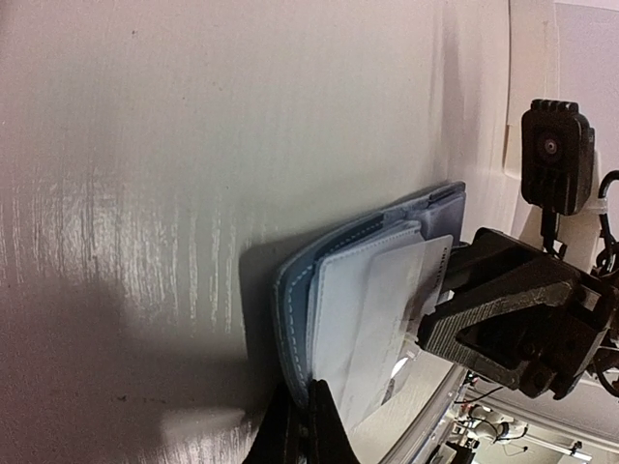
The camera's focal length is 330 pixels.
(1) depth from camera for the open card holder @ column 334, row 291
Report lengths in mm. Leave out the unit.
Solution: 87
(2) How much extra distance from the camera does the surface at column 252, row 149 have compared with the surface at column 92, row 55 in mm? Leave out the unit.
Solution: 28
(3) If you measured from the camera, would the credit card @ column 401, row 291 or the table @ column 146, row 145 be closer?
Solution: table
(4) In this picture, how far from the camera is the surface at column 130, row 174 in mm? Leave out the unit.
Solution: 48
(5) From this vantage point, how far off is the surface at column 415, row 172 in mm? Leave out the unit.
Solution: 131
